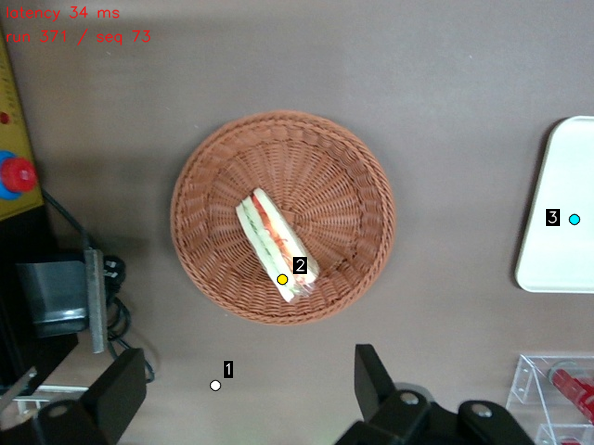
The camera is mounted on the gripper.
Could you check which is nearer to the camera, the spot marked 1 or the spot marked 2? The spot marked 2
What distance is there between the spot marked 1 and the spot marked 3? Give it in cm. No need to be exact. 63 cm
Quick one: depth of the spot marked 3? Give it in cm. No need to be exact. 54 cm
